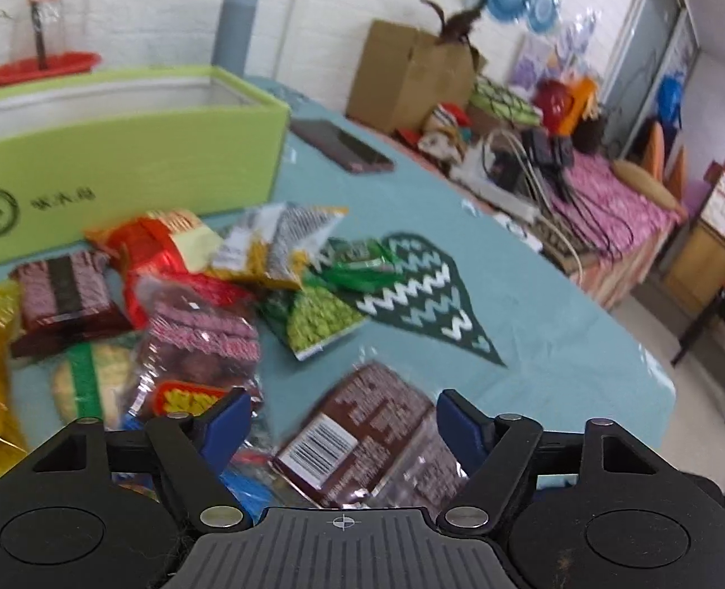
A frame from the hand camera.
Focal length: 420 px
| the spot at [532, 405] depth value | 26.0 cm |
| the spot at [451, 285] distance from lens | 33.8 cm |
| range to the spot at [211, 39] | 63.3 cm |
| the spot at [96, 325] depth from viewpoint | 18.2 cm |
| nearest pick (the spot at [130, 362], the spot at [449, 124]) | The spot at [130, 362] |
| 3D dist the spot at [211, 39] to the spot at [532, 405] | 76.9 cm |
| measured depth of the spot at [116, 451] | 7.8 cm |
